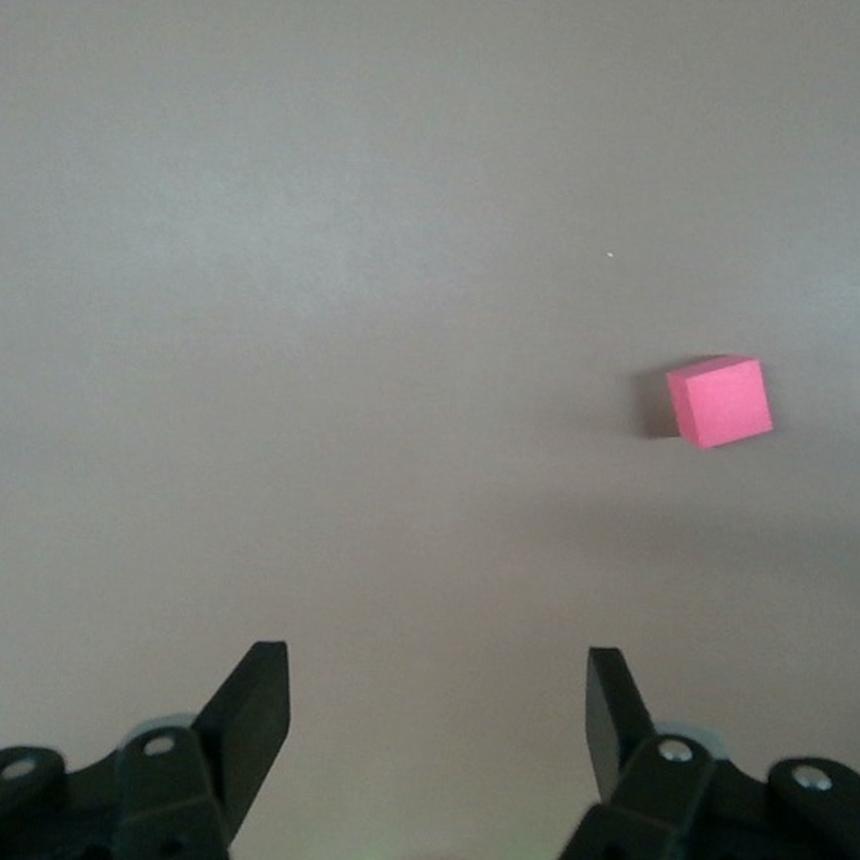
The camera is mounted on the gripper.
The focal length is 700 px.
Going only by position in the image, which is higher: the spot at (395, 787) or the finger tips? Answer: the finger tips
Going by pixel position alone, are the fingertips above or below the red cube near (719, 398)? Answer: below
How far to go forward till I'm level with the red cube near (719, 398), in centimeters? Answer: 39.2
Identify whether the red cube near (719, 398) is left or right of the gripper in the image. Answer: right
